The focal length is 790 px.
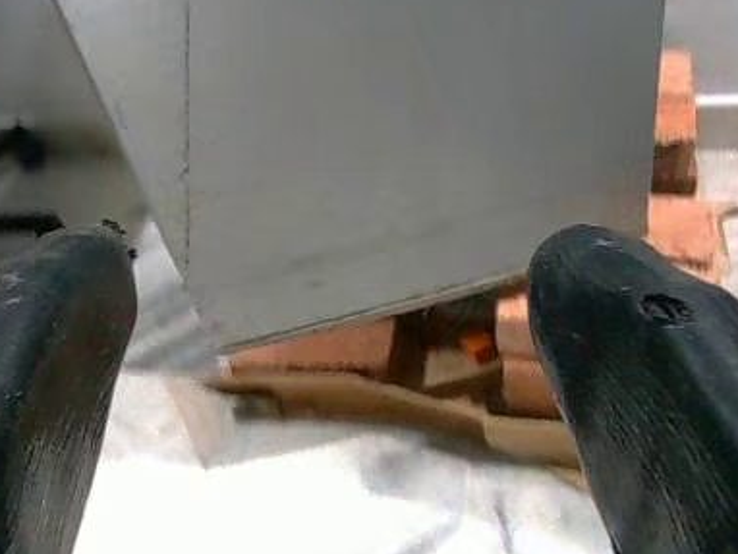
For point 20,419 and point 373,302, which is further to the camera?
point 373,302

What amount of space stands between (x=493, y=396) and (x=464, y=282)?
190mm

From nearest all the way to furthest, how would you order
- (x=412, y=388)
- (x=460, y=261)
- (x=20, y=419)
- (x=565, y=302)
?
(x=20, y=419) → (x=565, y=302) → (x=460, y=261) → (x=412, y=388)

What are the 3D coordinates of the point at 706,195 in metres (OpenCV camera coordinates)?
(0.466, -0.115, 1.126)

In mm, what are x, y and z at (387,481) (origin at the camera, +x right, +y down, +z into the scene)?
(19, 234, 922)

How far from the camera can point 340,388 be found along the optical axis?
93.8 centimetres

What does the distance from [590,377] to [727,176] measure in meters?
1.166

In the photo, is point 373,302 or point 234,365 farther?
point 234,365

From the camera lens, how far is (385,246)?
0.788 metres

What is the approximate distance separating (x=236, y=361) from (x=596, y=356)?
92.9 cm

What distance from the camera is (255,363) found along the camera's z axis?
3.223 ft

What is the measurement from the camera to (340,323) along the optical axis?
2.793 feet

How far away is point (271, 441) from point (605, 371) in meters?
0.930

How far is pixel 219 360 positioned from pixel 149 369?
10.4 cm

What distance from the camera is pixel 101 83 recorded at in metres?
0.623

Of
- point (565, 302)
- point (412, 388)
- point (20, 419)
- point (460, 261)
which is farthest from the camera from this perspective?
point (412, 388)

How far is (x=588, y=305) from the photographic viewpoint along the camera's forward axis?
0.088m

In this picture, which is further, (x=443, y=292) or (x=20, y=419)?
(x=443, y=292)

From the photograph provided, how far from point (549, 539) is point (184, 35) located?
625 mm

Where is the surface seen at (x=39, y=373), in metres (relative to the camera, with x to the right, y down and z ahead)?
(-0.028, 0.008, 0.065)

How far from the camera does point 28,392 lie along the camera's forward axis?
0.206ft

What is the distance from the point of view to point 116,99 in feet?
2.083

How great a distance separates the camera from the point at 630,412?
0.079 meters
